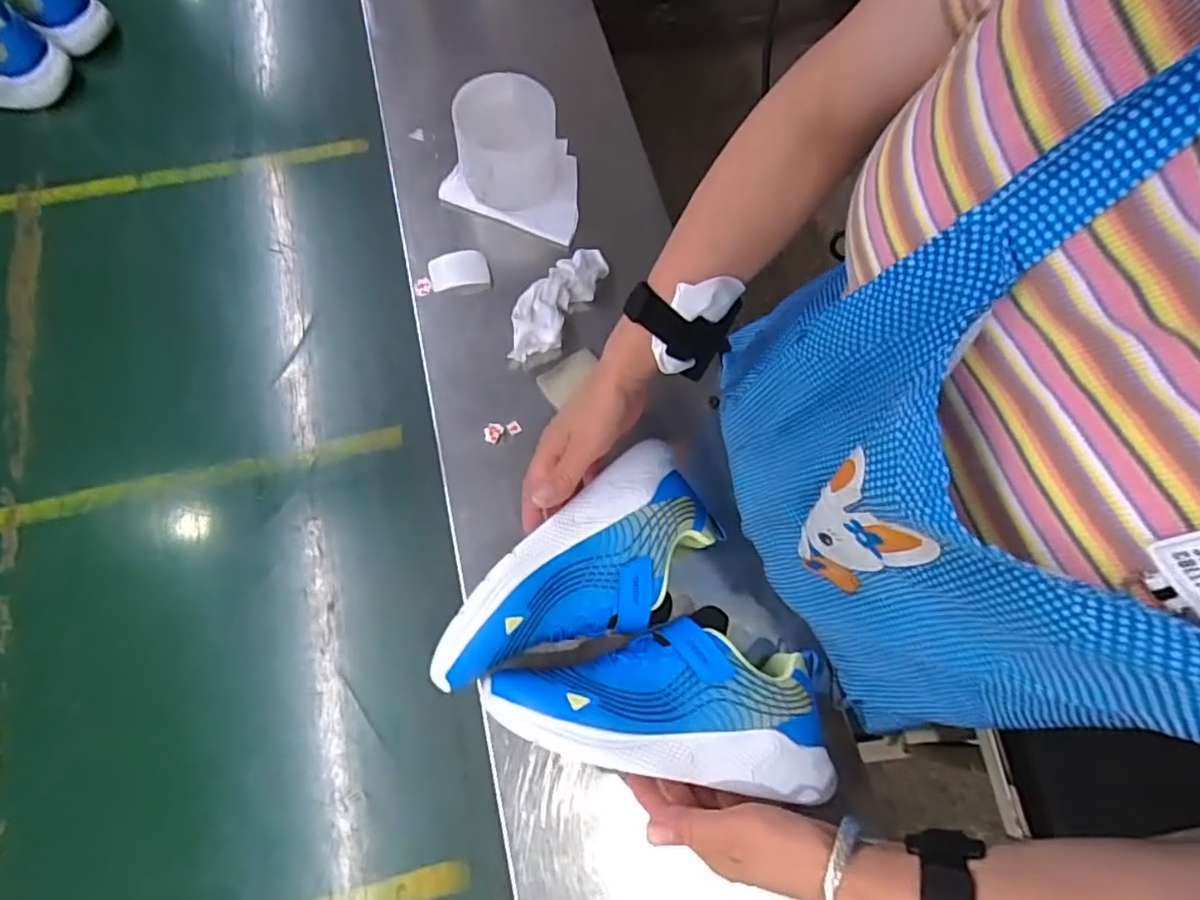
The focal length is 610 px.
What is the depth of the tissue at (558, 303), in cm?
57.1
